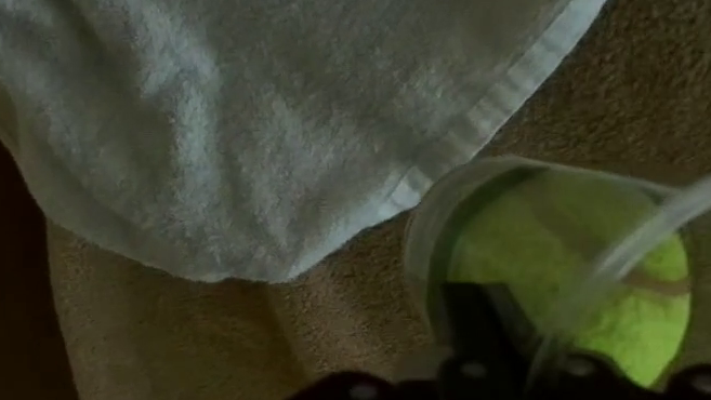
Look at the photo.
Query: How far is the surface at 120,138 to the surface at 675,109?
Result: 23.5 cm
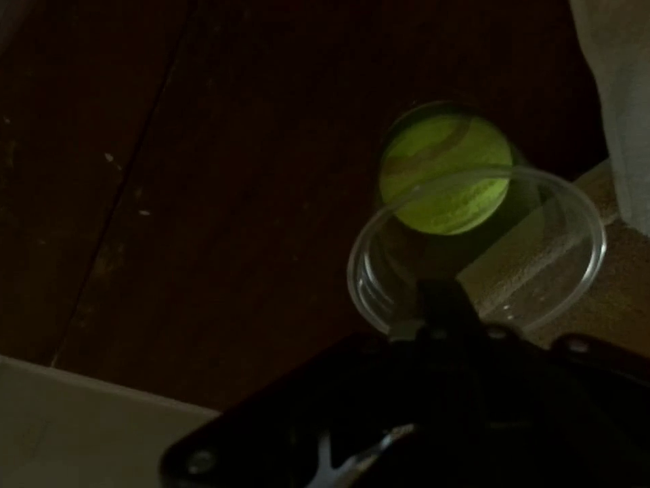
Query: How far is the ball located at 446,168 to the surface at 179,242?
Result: 18.8 cm
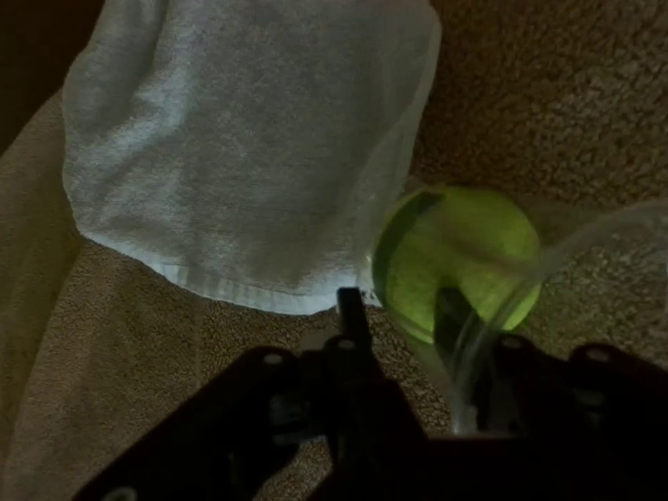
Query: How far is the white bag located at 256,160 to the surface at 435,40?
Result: 13.0 cm
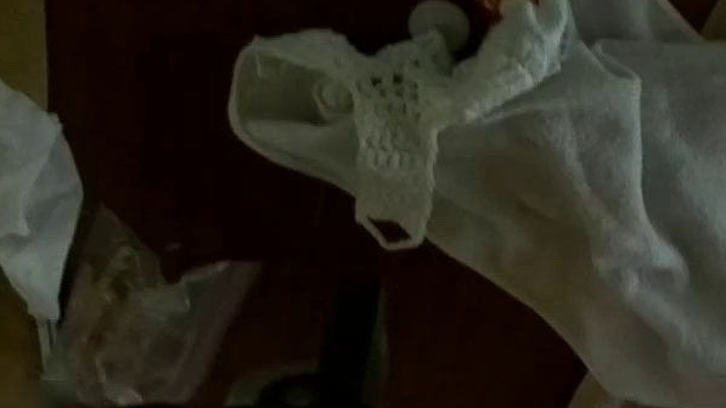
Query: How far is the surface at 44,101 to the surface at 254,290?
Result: 18.6 cm
